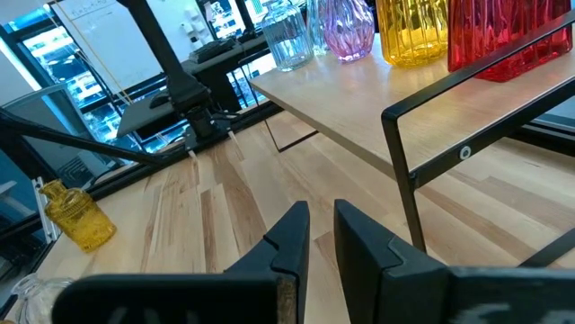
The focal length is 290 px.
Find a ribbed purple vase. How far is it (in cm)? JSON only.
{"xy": [348, 31], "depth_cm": 34.4}
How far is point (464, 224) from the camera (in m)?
0.281
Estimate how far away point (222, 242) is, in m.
0.393
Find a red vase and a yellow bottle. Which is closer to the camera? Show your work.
Red vase: at (490, 22), depth ≈ 18.7 cm
Yellow bottle: at (73, 211), depth ≈ 47.7 cm
Compare the depths: 18.7 < 47.7
Answer: red vase
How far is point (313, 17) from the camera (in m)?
0.422
